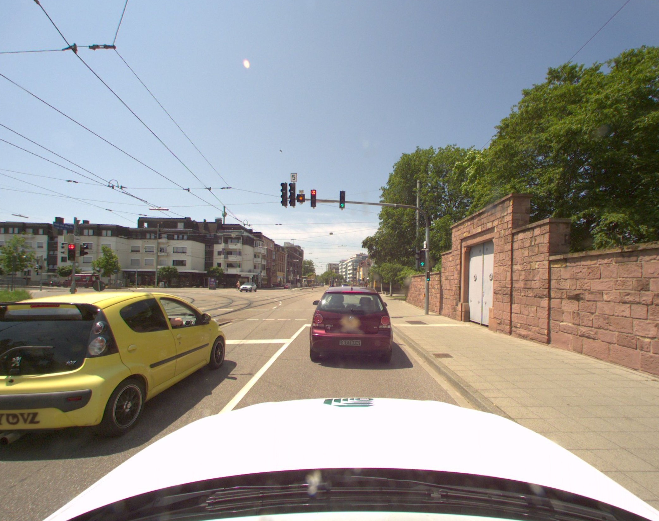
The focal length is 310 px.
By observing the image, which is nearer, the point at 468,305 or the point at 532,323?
the point at 532,323

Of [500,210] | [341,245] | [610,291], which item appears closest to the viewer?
[610,291]

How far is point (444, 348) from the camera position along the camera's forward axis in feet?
21.3

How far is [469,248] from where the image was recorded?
38.3 feet

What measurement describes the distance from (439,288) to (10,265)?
73048mm

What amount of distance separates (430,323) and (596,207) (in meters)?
9.95

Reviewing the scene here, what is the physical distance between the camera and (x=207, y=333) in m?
5.14

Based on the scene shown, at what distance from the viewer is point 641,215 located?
11178 mm

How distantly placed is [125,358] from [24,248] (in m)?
76.3

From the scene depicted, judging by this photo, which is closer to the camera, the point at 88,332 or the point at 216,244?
the point at 88,332

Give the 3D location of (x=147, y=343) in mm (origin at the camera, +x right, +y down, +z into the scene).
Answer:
(-2123, 970, 3643)

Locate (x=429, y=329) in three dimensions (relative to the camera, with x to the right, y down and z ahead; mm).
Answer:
(3198, 2158, 9393)

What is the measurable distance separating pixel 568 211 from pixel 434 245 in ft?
33.2

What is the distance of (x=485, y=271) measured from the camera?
1029cm

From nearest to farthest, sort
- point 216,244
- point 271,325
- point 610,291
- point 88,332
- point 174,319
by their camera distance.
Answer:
1. point 88,332
2. point 174,319
3. point 610,291
4. point 271,325
5. point 216,244

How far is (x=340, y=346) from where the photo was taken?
541 centimetres

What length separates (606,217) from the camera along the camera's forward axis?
1046 centimetres

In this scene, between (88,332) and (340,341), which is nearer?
(88,332)

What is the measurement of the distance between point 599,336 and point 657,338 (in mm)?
1024

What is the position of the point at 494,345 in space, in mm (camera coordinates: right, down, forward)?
(3775, 1899, 6672)

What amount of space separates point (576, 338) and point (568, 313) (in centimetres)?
53

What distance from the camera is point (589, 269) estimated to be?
557 cm

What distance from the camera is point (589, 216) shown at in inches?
488
